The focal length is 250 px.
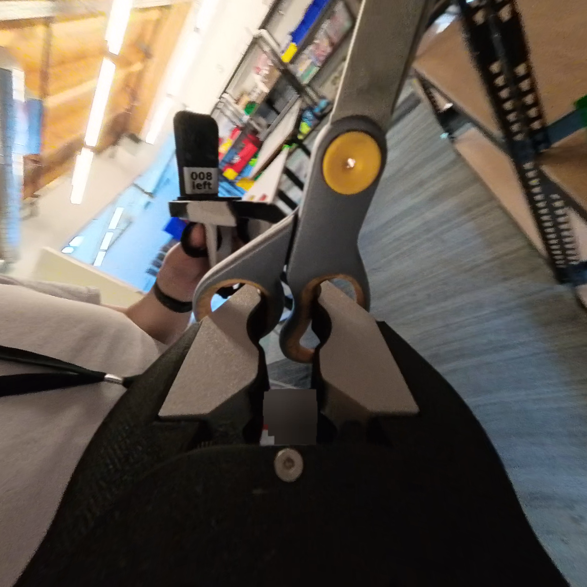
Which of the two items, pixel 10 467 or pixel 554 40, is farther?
pixel 554 40

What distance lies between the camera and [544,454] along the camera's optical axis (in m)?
0.76

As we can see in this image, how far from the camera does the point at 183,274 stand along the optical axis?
0.920 feet

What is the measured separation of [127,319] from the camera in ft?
1.13

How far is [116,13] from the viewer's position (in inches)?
87.16

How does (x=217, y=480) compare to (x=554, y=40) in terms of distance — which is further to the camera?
(x=554, y=40)

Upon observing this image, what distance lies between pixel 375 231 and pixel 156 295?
1.88 m

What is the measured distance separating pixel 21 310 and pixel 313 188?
1.125ft

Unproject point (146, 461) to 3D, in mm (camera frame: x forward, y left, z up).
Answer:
(54, 32, -37)

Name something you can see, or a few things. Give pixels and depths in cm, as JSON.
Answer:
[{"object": "black perforated metal rack", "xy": [521, 158], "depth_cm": 63.0}, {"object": "yellow pivot", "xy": [351, 165], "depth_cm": 7.2}]

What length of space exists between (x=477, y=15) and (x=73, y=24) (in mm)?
4475

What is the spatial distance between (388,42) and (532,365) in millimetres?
1213

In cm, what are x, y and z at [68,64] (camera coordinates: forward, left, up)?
(361.5, 329.6, 336.4)

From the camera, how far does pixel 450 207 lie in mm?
1518

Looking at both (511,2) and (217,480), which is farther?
(511,2)

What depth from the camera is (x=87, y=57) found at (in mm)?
3877

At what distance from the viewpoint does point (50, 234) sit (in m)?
4.47

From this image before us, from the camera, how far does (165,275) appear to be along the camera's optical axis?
296 millimetres
